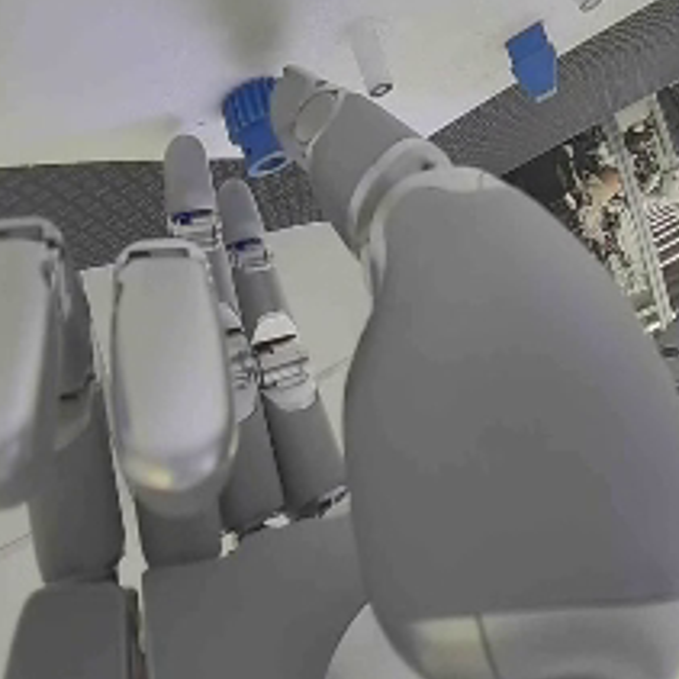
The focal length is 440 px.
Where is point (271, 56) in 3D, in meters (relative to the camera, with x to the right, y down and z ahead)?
(-0.021, -0.068, 0.119)

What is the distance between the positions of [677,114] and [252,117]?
0.744 metres

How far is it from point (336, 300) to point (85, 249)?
0.979m

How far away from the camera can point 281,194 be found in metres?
0.272

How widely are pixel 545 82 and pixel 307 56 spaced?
11.1cm

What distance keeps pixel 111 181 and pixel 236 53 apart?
0.084 m

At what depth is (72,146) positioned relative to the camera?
11.5 centimetres

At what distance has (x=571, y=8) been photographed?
0.153 metres

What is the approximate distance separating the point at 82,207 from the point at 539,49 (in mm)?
210

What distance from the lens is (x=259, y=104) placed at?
0.409ft

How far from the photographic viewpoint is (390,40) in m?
0.135

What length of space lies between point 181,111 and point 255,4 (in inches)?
1.77

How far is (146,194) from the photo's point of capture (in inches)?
7.34

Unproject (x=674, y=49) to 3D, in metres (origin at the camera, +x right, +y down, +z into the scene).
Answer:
(0.301, -0.199, 0.279)

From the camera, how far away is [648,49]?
0.257m

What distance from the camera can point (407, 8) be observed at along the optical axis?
0.391 feet

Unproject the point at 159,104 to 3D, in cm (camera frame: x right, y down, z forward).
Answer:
(-5.6, -5.5, 11.7)

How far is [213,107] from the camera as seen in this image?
5.25 inches
